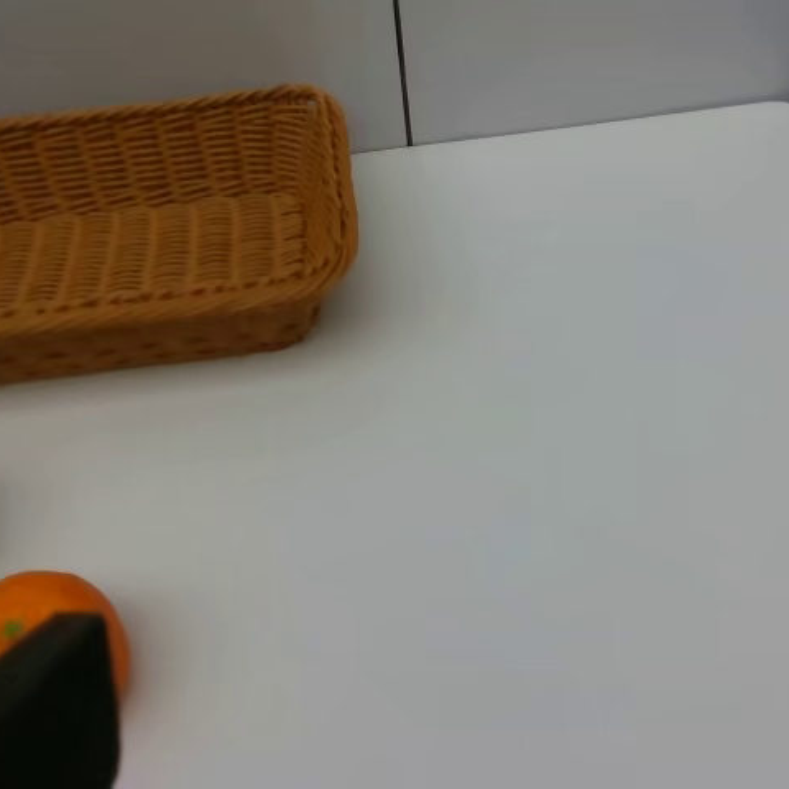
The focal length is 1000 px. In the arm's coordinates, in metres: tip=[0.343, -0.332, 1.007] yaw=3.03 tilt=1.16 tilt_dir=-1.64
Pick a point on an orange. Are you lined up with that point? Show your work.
Orange: at (2, 613)
Going straight down, the gripper lands: below the picture
Gap right in the picture ≈ -0.170 m
Gap up in the picture ≈ 0.140 m
Picture right, in the arm's axes = (cos(yaw), sin(yaw)) = (cos(3.03), sin(3.03)) = (-0.994, 0.111)
Picture up, in the arm's axes = (-sin(yaw), cos(yaw)) = (-0.111, -0.994)
Move = gap right * picture right + gap up * picture up = -0.170 * (-0.994, 0.111) + 0.140 * (-0.111, -0.994) = (0.153, -0.158) m
Target = tip + move = (0.343, -0.332) + (0.153, -0.158) = (0.496, -0.490) m
Length of the move = sqrt(0.153^2 + (-0.158)^2) = 0.220 m
Lined up (within 0.02 m)? 0.220 >= 0.02, so no
